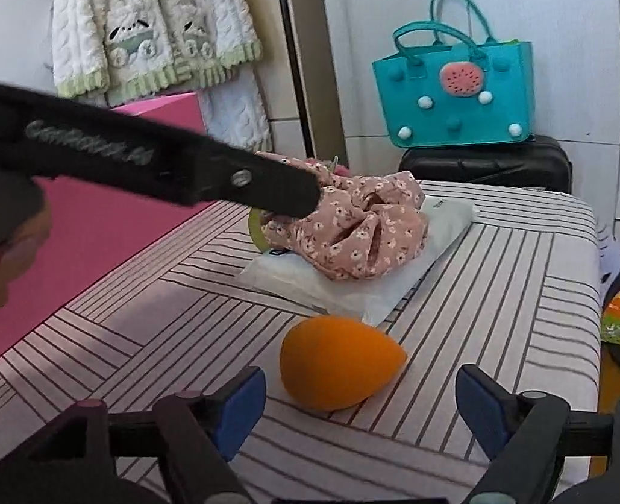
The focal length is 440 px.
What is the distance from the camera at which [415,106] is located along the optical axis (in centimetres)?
86.0

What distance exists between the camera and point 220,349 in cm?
23.7

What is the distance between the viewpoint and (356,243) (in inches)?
8.63

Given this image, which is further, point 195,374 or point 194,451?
point 195,374

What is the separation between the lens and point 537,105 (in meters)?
0.894

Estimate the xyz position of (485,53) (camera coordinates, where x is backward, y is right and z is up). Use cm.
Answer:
(-74.1, 32.0, 37.8)

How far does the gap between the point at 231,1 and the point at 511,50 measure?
0.761 m

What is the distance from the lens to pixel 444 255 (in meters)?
0.281

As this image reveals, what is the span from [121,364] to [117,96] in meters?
0.951

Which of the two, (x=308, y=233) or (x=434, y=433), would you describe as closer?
(x=434, y=433)

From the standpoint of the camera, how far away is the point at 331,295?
0.773ft

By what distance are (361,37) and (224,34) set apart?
379 mm

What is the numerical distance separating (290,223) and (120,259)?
0.182m

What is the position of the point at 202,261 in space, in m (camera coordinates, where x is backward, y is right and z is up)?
(-0.333, -0.081, -0.007)

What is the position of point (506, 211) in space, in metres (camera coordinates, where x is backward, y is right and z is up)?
(-0.323, 0.150, 0.033)

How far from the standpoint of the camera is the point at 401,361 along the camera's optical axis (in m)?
0.188

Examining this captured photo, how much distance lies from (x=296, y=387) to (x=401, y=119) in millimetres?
805

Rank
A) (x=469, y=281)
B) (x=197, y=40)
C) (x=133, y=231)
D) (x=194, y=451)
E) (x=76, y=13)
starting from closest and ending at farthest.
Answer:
(x=194, y=451)
(x=469, y=281)
(x=133, y=231)
(x=76, y=13)
(x=197, y=40)

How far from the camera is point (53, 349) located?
26.3 centimetres

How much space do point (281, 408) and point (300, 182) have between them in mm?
98

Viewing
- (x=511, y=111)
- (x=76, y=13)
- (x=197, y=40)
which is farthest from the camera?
(x=197, y=40)

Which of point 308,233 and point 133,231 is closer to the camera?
point 308,233

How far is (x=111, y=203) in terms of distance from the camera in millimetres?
344
